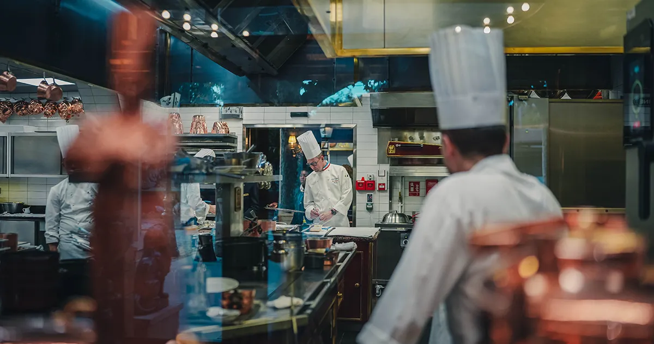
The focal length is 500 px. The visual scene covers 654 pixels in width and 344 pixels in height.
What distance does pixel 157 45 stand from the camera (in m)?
6.34

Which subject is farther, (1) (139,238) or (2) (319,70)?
(2) (319,70)

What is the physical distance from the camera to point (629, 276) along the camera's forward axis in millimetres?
1171

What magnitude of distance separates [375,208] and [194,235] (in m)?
3.33

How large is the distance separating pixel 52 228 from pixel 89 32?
166 cm

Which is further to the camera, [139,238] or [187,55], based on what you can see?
[187,55]

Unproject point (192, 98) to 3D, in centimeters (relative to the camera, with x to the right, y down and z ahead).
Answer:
(-171, -94, 634)

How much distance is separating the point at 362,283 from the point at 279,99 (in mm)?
2918

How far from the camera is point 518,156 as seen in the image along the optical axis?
177 inches

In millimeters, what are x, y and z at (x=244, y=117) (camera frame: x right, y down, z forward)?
(-1028, -680, 6254)

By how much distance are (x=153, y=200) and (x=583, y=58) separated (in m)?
4.78

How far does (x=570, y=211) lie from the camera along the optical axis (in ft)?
14.2

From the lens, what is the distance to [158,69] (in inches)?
250

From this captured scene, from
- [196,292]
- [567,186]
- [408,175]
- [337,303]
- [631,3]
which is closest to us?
[196,292]

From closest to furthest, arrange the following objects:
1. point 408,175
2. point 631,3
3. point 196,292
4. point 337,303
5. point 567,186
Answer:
1. point 196,292
2. point 337,303
3. point 631,3
4. point 567,186
5. point 408,175

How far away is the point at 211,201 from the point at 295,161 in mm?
1148

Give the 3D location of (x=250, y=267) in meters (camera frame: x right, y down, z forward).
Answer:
(-0.33, 0.41, 2.14)

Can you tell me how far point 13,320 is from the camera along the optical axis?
1640 millimetres

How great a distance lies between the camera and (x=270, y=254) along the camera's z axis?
239cm

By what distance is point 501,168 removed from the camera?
1.32m

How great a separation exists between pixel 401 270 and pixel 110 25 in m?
3.71

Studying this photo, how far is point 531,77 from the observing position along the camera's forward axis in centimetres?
521
